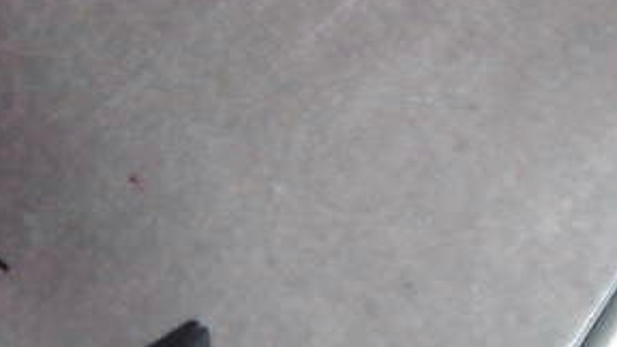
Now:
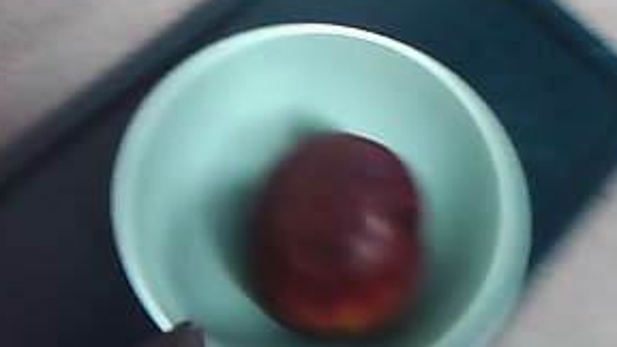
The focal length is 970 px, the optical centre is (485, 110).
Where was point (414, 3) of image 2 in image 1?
out of view
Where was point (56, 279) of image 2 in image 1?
out of view
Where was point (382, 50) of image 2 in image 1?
out of view
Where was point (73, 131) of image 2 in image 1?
out of view
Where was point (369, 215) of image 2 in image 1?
out of view
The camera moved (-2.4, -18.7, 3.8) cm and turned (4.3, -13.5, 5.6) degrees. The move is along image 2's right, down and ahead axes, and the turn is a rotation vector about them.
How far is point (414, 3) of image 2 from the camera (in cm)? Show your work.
Match in image 1: out of view, so can't triangulate
Depth by eye ~ 40.3 cm
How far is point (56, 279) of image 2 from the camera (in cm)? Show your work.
Match in image 1: out of view, so can't triangulate
Depth by eye ~ 32.3 cm
